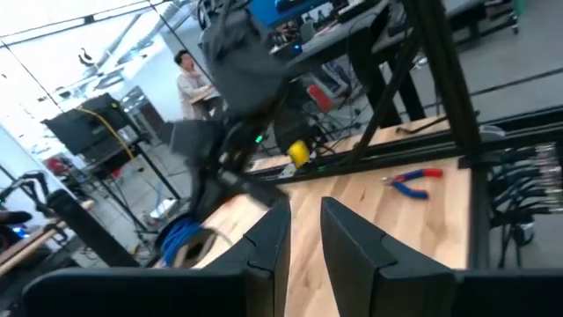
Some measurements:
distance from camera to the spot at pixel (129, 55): 455.0 cm
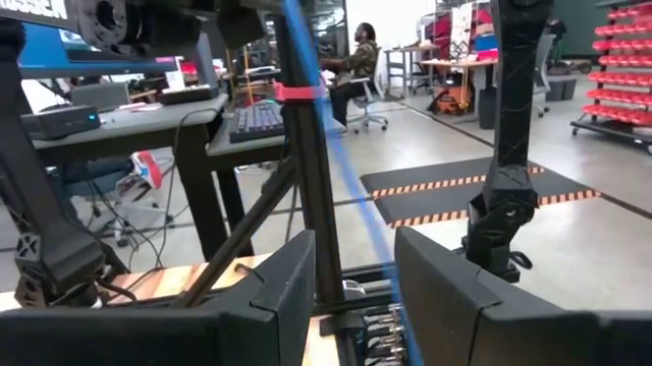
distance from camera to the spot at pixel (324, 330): 43.6 cm
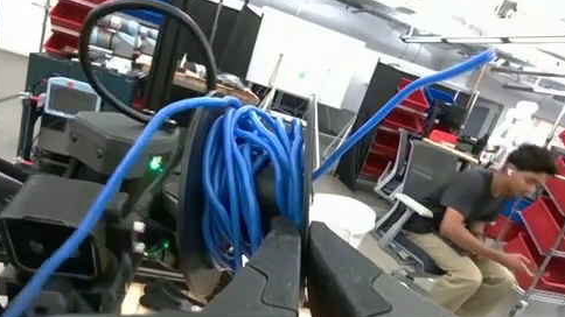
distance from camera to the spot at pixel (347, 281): 6.8 cm
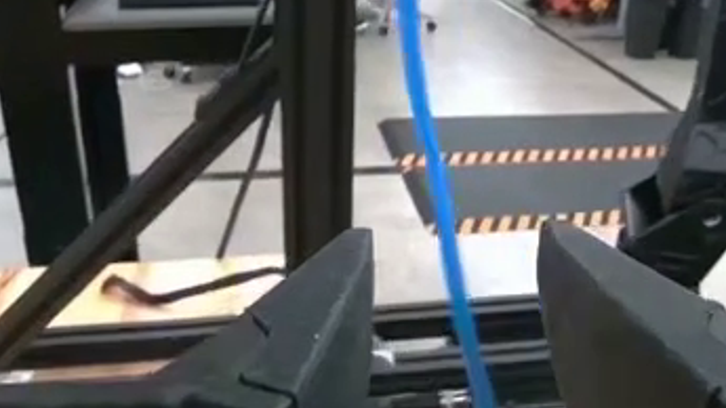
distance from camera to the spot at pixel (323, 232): 38.9 cm
